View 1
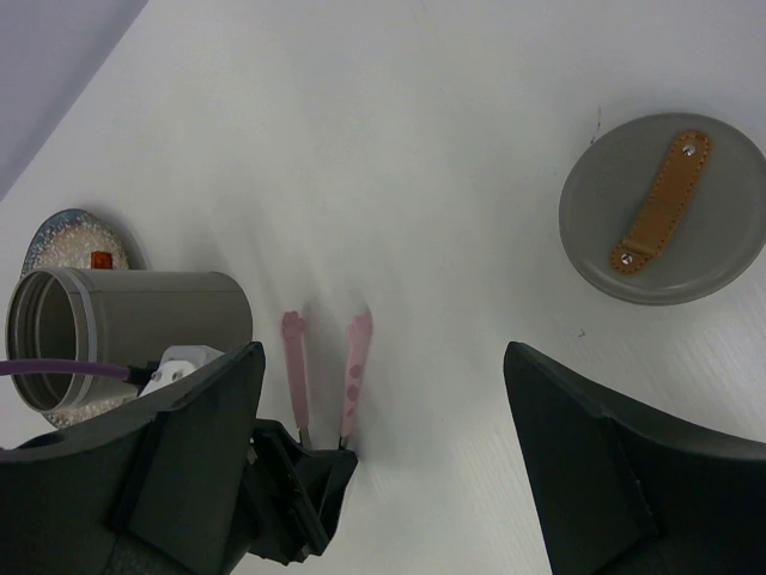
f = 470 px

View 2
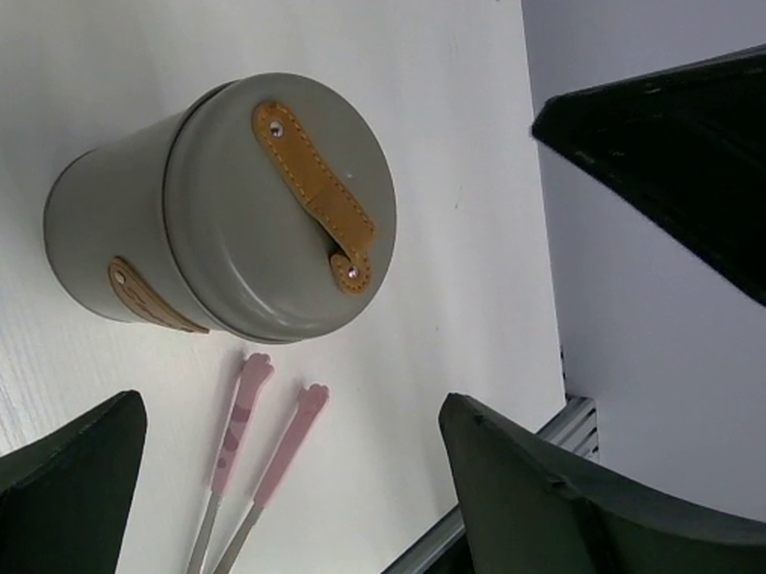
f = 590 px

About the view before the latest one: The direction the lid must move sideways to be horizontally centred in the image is left.
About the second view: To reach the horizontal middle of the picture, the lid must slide right.
